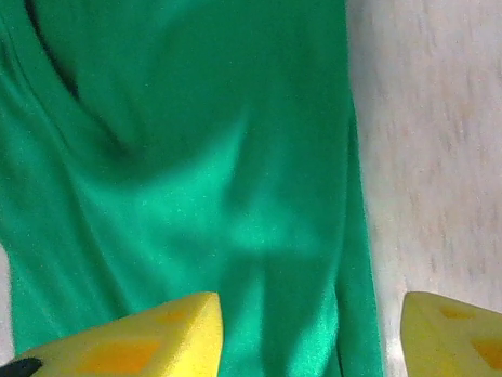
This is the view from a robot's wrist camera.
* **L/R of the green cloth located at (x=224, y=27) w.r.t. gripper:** left
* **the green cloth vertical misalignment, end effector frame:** up by 4.0 centimeters
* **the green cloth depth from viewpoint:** 18.9 centimeters
